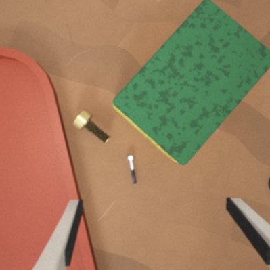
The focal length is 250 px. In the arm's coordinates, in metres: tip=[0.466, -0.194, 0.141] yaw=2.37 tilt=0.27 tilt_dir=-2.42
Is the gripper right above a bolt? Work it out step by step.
Bolt: at (132, 168)
Where the gripper would land: (141, 179)
Offset right in the image ~ -0.007 m
Offset up in the image ~ 0.009 m
Image right, in the arm's axes = (cos(yaw), sin(yaw)) = (cos(2.37), sin(2.37)) = (-0.717, 0.697)
Image up, in the arm's axes = (-sin(yaw), cos(yaw)) = (-0.697, -0.717)
Move = offset right * image right + offset up * image up = -0.007 * (-0.717, 0.697) + 0.009 * (-0.697, -0.717) = (-0.001, -0.011) m
Target = tip + move = (0.466, -0.194) + (-0.001, -0.011) = (0.465, -0.205) m
Length of the move = sqrt((-0.001)**2 + (-0.011)**2) = 0.011 m
Lined up (within 0.02 m)? 0.011 < 0.02, so yes
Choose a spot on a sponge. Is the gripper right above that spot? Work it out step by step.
Sponge: at (194, 82)
Where the gripper would land: (141, 179)
Offset right in the image ~ 0.032 m
Offset up in the image ~ 0.066 m
Image right, in the arm's axes = (cos(yaw), sin(yaw)) = (cos(2.37), sin(2.37)) = (-0.717, 0.697)
Image up, in the arm's axes = (-sin(yaw), cos(yaw)) = (-0.697, -0.717)
Move = offset right * image right + offset up * image up = 0.032 * (-0.717, 0.697) + 0.066 * (-0.697, -0.717) = (-0.069, -0.025) m
Target = tip + move = (0.466, -0.194) + (-0.069, -0.025) = (0.397, -0.219) m
Length of the move = sqrt((-0.069)**2 + (-0.025)**2) = 0.073 m
Lined up (within 0.02 m)? 0.073 >= 0.02, so no
